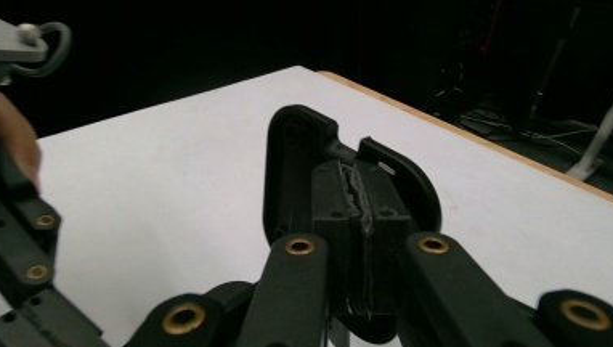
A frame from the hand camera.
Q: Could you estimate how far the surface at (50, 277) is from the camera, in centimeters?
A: About 13.2 centimeters.
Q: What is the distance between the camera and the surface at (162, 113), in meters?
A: About 0.448 meters.
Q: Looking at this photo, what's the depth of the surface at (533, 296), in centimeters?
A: About 24.6 centimeters.
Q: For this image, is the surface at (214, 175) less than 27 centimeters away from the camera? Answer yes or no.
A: No.
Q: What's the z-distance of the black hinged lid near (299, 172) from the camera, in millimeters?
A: About 129 millimeters.
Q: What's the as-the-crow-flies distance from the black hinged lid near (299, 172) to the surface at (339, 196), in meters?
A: About 0.045 meters.
